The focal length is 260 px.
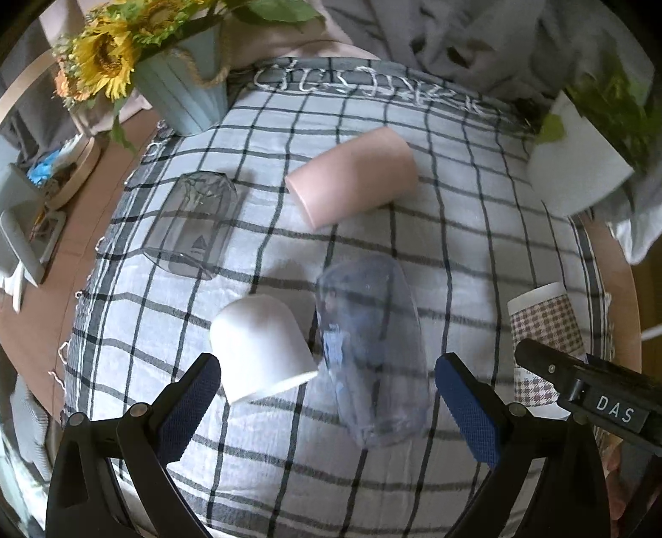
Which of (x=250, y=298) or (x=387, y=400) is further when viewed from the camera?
(x=250, y=298)

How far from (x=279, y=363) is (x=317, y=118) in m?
0.32

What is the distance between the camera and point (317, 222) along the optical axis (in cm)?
21.9

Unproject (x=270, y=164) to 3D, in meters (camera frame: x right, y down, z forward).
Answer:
(-0.071, -0.125, 0.288)

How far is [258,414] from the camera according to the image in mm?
187

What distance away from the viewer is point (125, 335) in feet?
0.68

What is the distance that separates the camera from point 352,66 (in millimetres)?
324

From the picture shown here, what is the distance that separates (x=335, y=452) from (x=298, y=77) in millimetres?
497

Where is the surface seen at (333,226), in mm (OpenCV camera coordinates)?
(2, -41, 254)

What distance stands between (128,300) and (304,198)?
0.726 feet

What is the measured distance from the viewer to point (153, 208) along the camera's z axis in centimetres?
26.7

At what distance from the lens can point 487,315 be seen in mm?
219

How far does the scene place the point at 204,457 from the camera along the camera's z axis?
6.58 inches

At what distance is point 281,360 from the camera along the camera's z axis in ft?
0.49

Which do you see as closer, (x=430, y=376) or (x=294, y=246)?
(x=430, y=376)

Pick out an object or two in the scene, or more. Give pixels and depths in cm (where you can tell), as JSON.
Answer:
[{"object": "white plant pot", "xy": [573, 171]}, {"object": "white cup", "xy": [258, 345], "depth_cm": 15.1}, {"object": "checked cloth", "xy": [458, 247], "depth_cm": 24.6}, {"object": "clear glass", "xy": [190, 230]}, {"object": "pink cup", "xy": [352, 183], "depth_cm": 21.0}, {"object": "sunflower vase", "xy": [181, 94], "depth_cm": 24.3}]

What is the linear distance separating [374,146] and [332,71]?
9.86 inches

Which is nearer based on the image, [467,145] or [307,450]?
[307,450]
